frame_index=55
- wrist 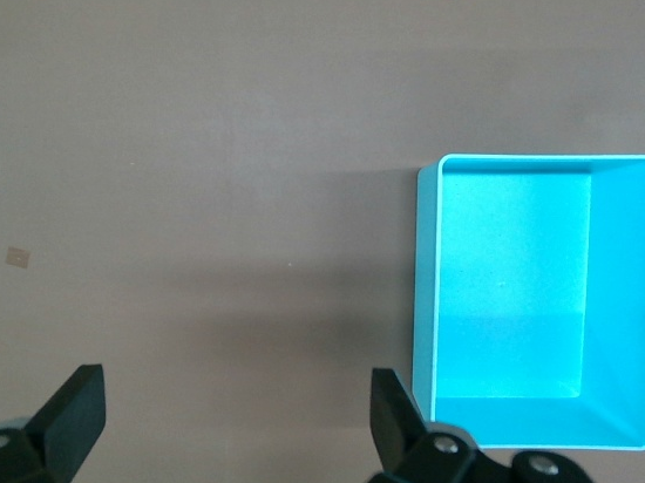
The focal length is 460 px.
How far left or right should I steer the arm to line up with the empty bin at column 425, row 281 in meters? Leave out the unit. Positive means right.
+0.192
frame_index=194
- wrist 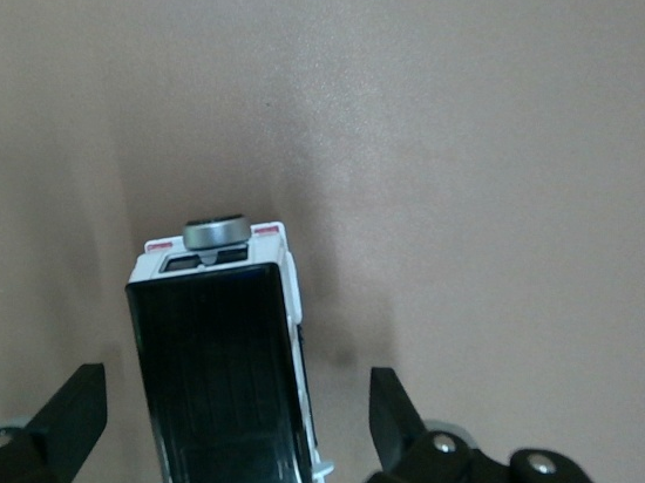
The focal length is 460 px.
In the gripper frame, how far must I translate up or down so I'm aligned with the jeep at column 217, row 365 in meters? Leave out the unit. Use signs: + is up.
+0.023
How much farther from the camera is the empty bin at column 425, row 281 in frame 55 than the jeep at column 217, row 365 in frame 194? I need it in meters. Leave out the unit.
0.403
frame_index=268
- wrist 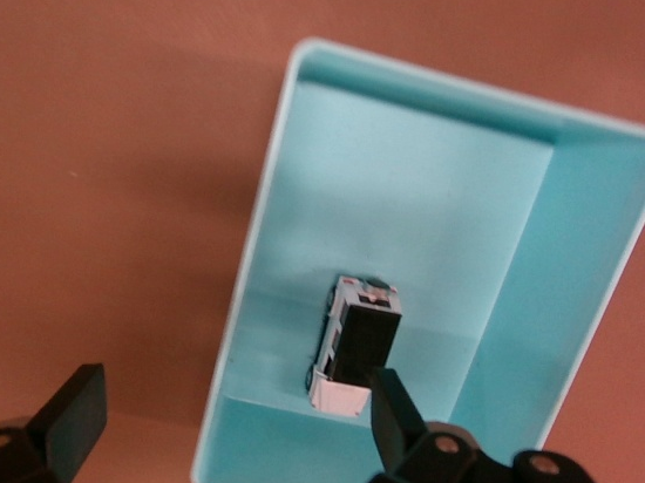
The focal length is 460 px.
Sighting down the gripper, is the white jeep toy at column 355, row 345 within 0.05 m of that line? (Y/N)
N
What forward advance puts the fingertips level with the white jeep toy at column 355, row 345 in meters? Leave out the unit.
0.182
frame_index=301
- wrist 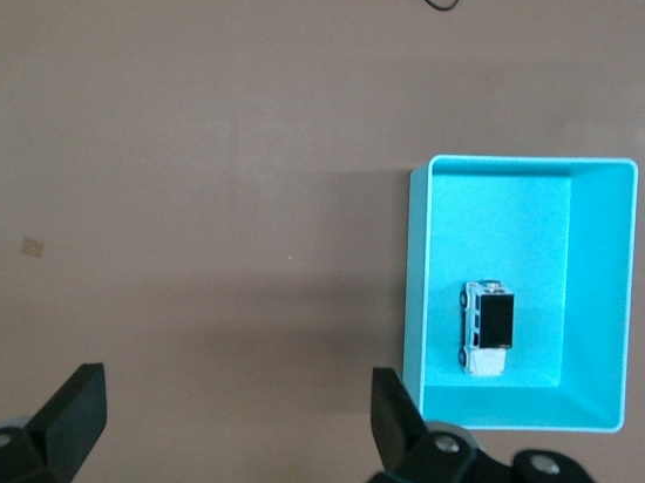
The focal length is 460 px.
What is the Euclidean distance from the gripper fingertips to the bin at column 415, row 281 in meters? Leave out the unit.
0.447
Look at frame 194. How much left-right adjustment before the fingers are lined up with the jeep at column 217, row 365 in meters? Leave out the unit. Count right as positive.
-0.005
